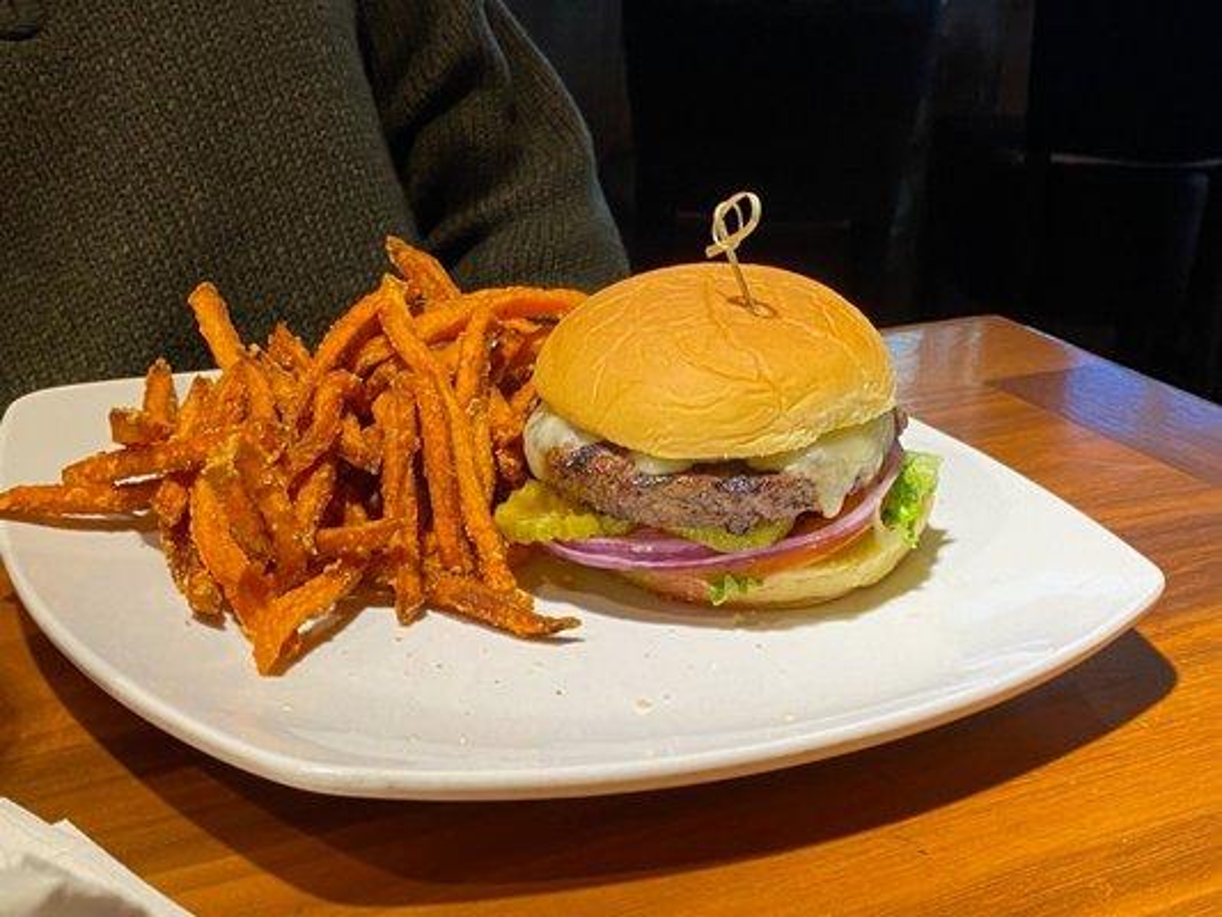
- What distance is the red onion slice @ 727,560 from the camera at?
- About 609 millimeters
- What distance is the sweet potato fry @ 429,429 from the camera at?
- About 619 millimeters
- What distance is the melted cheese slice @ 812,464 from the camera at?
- About 612 millimeters
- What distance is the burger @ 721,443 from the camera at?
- About 604 millimeters
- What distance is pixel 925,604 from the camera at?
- About 618 millimeters
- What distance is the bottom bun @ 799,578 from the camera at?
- About 612 millimeters
